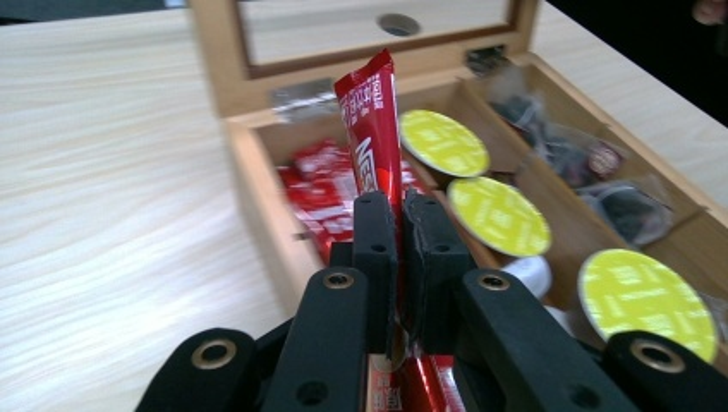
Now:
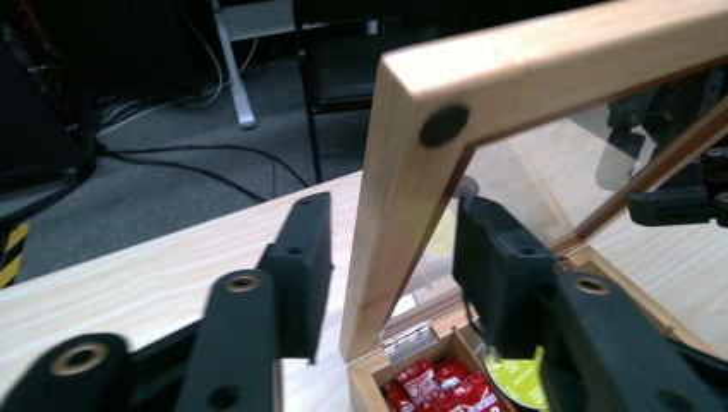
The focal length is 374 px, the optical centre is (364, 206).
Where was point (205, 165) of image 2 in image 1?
hidden
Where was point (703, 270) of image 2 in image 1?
[634, 123]
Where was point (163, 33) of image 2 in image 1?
out of view
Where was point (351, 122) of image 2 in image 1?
hidden
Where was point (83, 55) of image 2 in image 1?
out of view
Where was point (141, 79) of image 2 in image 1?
out of view
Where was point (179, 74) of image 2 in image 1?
out of view
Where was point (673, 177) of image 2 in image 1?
out of view
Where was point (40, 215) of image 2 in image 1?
out of view
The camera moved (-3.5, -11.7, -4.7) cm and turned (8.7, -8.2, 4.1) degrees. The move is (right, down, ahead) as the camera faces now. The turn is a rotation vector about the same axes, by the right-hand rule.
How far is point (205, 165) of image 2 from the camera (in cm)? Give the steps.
In image 1: hidden, so can't triangulate
Depth: about 154.6 cm
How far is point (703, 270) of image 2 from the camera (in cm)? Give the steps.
In image 1: (634, 123)
Lens distortion: small
Without the rotation = (634, 123) rotated by (-8.7, 8.2, -4.1) degrees = (710, 152)
Parallax in y = 152 - 270 = -118 px
Pixels from centre = 152 - 206 = -54 px
Depth = (focal length * move down - pixels from centre * move ahead) / parallax = (374 * (-11.7) - (-54) * (-4.7)) / (-118) = (-4375.8 - 253.8) / (-118) = -4629.6 / (-118) = 39.2 cm
